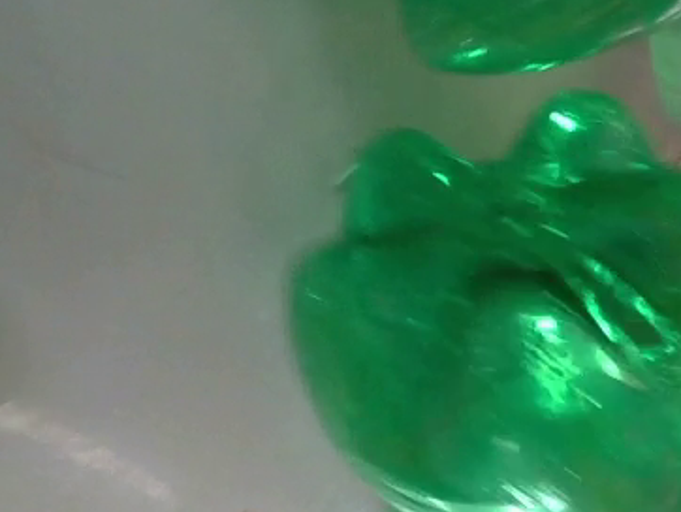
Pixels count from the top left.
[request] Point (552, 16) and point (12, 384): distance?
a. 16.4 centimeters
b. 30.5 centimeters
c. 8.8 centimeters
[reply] c
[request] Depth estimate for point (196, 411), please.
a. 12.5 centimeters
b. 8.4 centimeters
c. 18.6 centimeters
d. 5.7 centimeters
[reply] a
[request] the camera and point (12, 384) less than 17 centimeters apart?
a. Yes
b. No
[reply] a
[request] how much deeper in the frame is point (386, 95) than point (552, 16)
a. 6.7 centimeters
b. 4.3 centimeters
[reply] b
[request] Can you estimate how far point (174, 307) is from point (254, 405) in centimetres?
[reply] 2.6 centimeters
